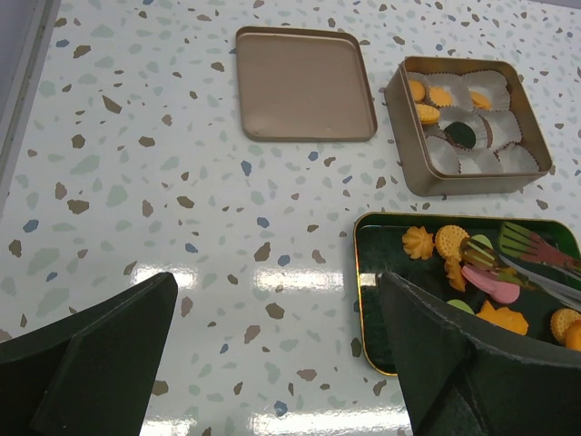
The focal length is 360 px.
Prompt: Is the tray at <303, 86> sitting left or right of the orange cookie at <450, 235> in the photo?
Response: left

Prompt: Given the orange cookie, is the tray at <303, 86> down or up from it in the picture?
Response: up

